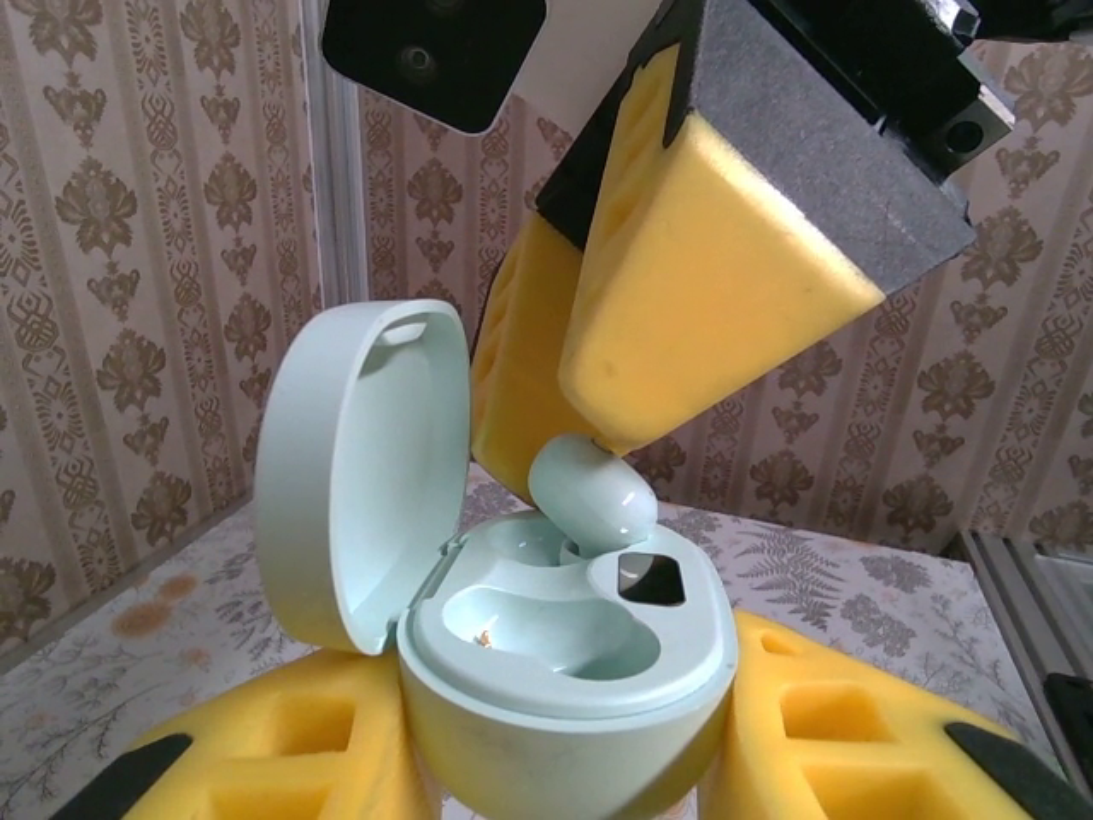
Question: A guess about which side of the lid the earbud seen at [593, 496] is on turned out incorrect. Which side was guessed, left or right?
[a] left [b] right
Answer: a

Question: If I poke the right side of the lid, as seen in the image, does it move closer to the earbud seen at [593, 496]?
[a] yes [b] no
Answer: b

